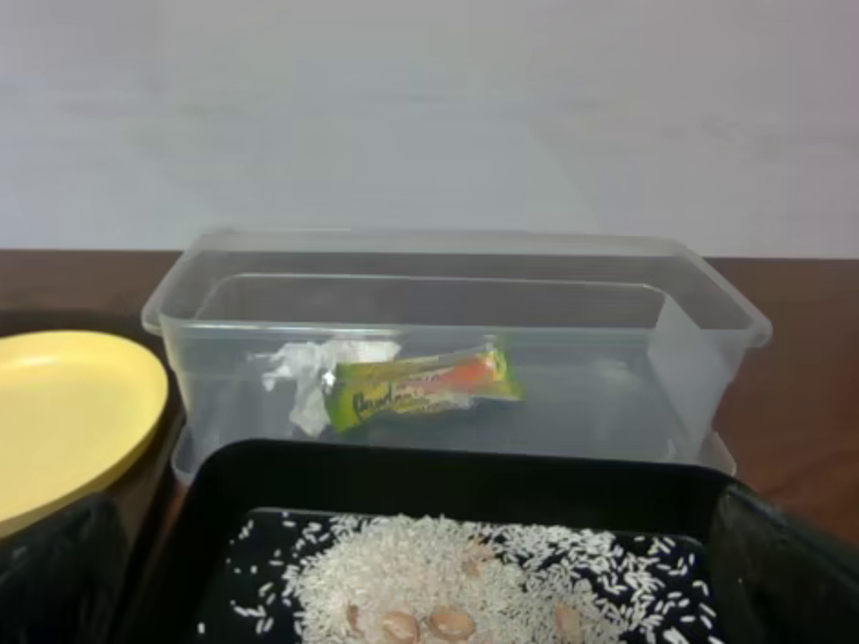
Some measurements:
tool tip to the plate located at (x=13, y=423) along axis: 236 millimeters
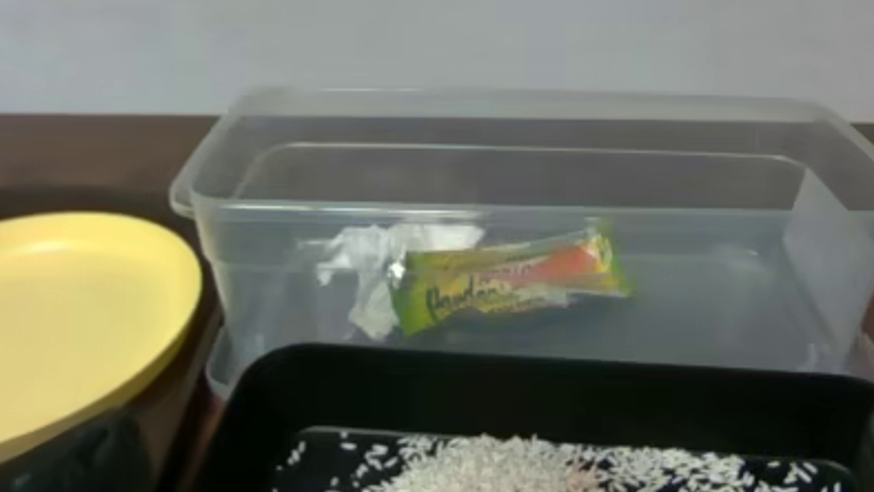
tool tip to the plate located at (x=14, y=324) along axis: 236 millimeters
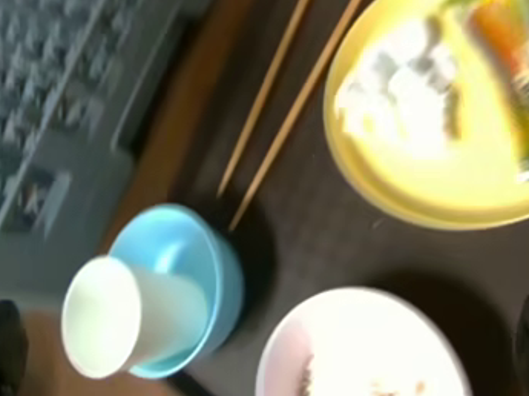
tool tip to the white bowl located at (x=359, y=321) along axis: 164 millimeters
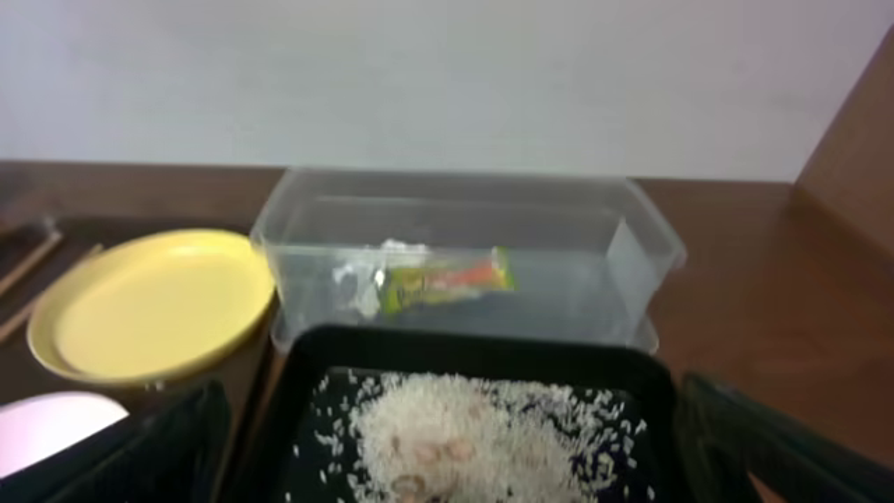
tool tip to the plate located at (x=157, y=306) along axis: 266 millimeters
